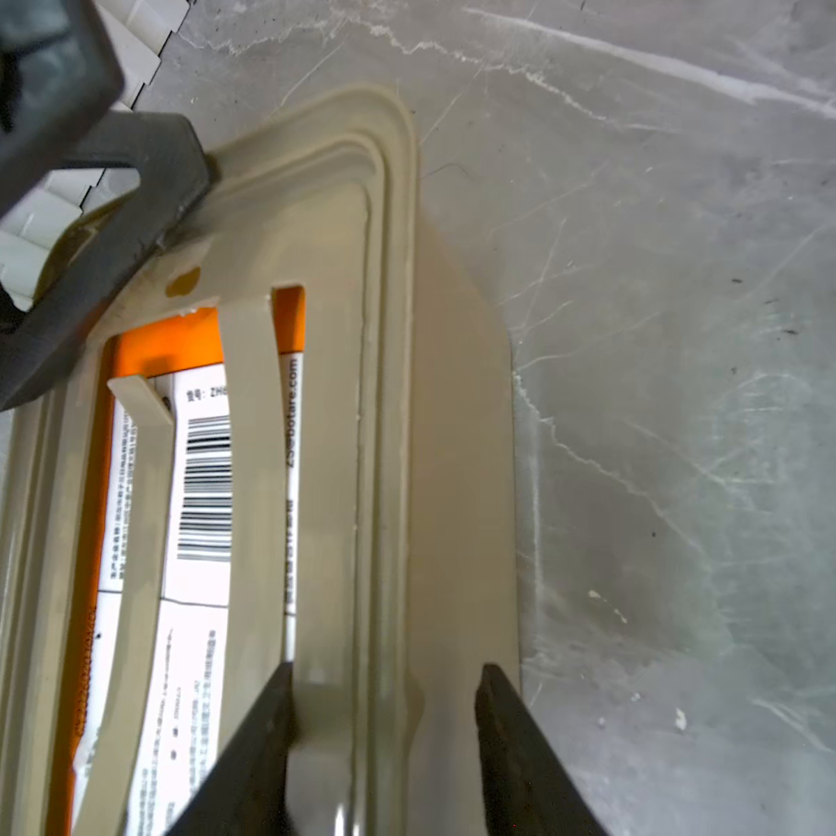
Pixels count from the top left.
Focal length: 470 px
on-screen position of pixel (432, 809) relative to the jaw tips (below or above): below
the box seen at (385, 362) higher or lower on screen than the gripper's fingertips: higher
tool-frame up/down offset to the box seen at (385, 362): up: 5.6 cm
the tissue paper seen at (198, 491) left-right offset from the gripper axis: left: 4.7 cm
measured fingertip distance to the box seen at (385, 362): 6.1 cm
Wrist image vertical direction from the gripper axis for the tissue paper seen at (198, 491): up
